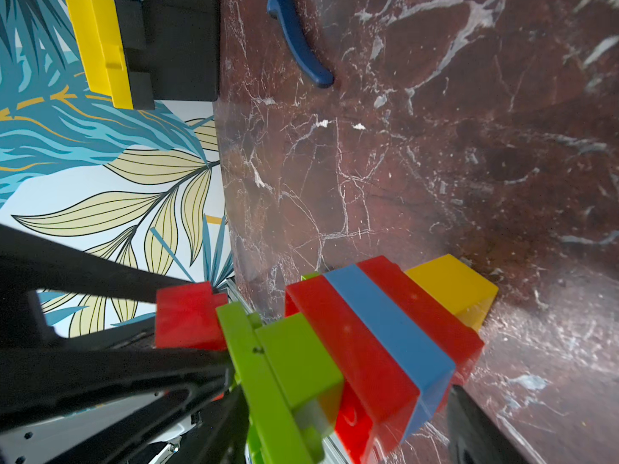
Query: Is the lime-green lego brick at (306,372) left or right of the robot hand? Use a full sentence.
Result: With the gripper as reference, the lime-green lego brick at (306,372) sits to the left.
